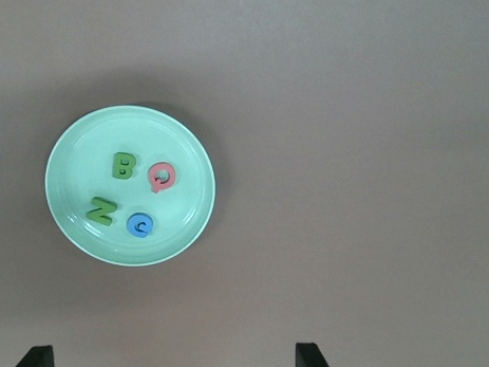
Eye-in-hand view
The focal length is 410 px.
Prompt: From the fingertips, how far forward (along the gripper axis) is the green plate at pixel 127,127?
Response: The forward offset of the green plate at pixel 127,127 from the gripper's fingertips along the gripper's axis is 0.326 m.

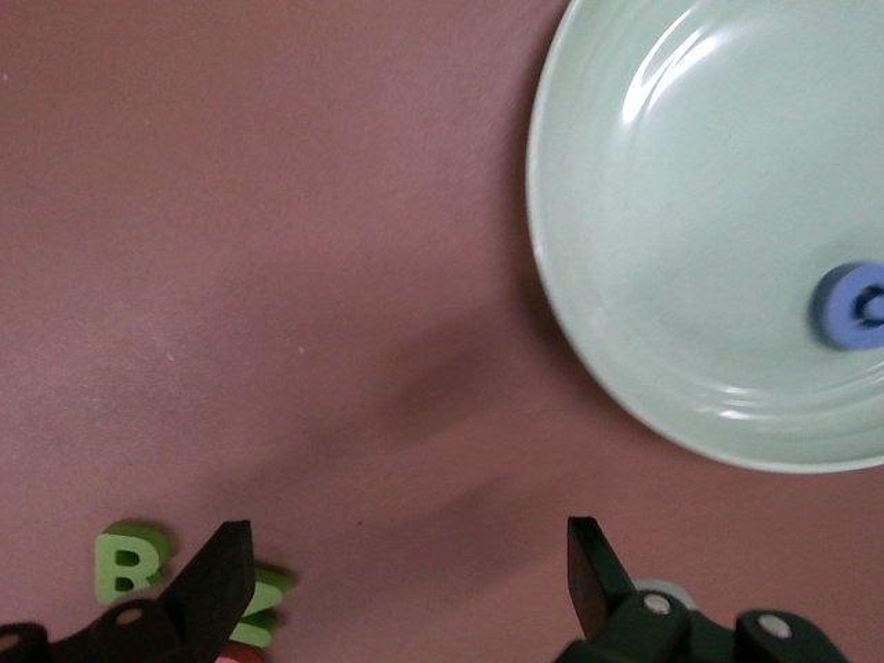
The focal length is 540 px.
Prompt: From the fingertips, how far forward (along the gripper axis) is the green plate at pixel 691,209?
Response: The forward offset of the green plate at pixel 691,209 from the gripper's fingertips along the gripper's axis is 0.032 m.

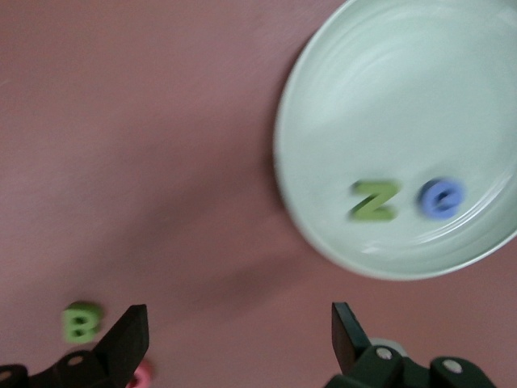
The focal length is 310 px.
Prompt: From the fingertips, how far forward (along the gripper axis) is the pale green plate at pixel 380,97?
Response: The forward offset of the pale green plate at pixel 380,97 from the gripper's fingertips along the gripper's axis is 0.059 m.

